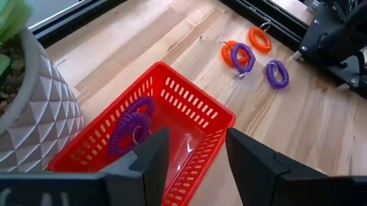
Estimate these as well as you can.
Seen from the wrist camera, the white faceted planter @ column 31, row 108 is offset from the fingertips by 4 inches to the left.
